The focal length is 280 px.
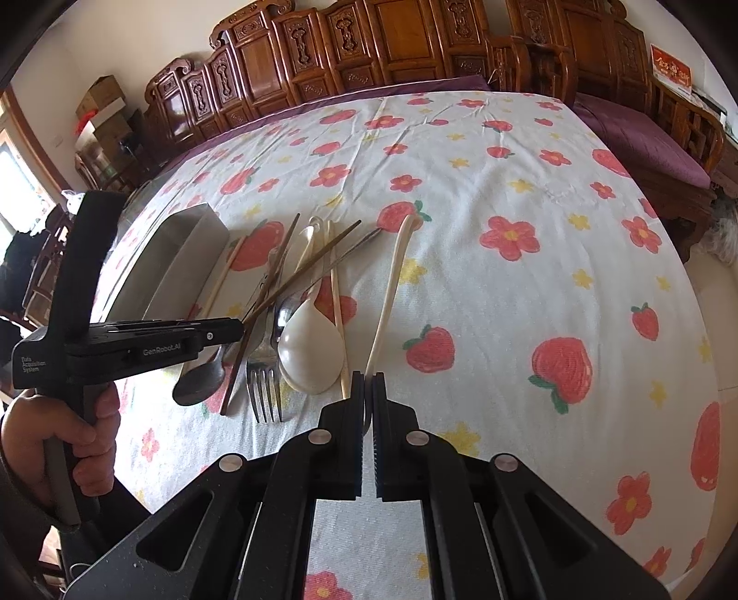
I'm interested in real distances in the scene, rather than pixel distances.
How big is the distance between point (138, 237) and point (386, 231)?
0.61m

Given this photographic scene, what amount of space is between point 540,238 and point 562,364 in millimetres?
119

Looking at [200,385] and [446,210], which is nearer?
[200,385]

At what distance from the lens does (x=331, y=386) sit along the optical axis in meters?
0.20

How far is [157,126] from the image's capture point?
1.21 meters

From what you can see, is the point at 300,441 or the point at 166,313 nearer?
the point at 300,441

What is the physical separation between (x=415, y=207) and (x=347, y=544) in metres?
0.29

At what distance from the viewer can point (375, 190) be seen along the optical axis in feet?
1.00

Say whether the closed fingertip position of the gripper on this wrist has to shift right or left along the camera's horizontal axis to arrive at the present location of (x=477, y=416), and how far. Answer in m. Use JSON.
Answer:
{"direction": "right", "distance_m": 0.068}

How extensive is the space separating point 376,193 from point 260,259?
147mm

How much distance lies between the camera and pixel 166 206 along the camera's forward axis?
517mm

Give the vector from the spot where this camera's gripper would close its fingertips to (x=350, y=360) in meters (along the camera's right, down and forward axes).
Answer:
(-0.013, -0.001, 0.074)

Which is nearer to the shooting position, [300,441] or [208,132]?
[300,441]

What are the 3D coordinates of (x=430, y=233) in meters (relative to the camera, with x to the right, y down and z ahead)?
(0.057, -0.071, 0.248)

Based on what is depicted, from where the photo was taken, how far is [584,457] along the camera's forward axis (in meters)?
0.12

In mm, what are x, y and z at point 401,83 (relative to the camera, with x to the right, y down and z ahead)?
(146, -964, 909)

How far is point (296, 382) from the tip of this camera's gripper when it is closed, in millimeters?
82

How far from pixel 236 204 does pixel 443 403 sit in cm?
39.8

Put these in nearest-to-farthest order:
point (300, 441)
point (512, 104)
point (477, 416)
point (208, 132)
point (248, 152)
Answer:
point (300, 441)
point (477, 416)
point (512, 104)
point (248, 152)
point (208, 132)

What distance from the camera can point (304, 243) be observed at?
271 millimetres

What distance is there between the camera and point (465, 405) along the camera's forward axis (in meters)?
0.17

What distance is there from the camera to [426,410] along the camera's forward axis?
17.1cm

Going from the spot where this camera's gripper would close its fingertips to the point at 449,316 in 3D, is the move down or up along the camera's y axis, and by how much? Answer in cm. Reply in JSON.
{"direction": "up", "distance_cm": 3.3}

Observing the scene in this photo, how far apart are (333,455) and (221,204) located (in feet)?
1.50

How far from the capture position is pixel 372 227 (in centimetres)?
27.1

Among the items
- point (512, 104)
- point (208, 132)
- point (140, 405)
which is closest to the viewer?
point (140, 405)

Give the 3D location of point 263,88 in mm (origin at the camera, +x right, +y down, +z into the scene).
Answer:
(-516, -1106, 1015)
